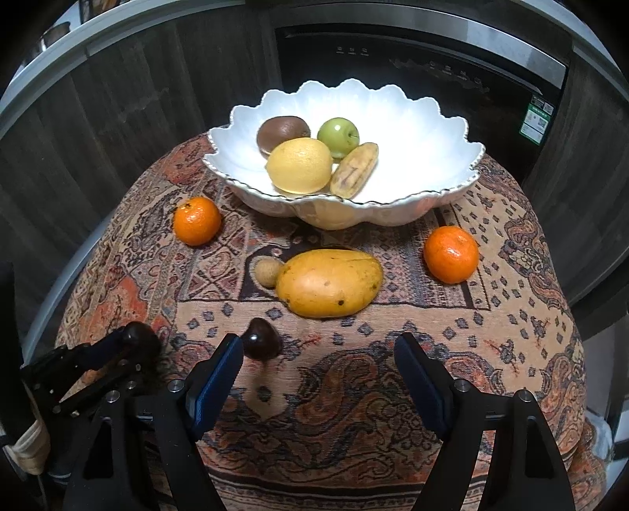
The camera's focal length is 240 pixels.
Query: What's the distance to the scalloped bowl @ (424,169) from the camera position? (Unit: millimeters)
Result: 234 millimeters.
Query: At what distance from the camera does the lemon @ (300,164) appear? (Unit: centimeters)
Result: 19.4 centimeters.
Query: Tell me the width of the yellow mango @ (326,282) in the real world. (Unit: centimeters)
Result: 4.6 centimeters.
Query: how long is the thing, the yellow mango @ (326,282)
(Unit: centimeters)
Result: 7.1 centimeters.
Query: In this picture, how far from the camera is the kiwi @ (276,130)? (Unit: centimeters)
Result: 23.3 centimeters.
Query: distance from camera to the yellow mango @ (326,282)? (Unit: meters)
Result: 0.151 meters.
